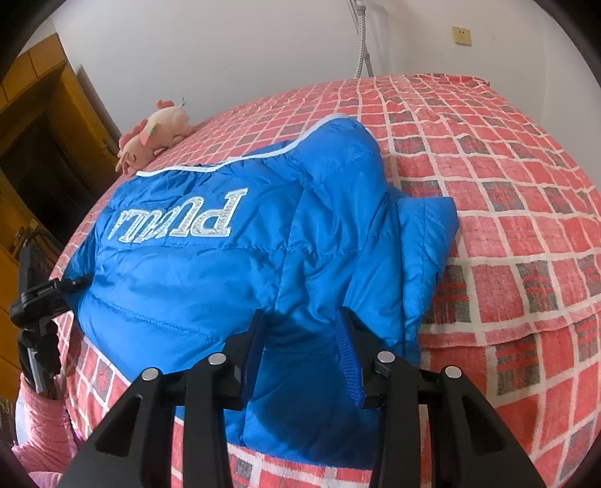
depth to the spot at pixel (336, 84) - 53.5 centimetres
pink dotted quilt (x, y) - not visible
blue puffer jacket (x, y) - (263, 263)
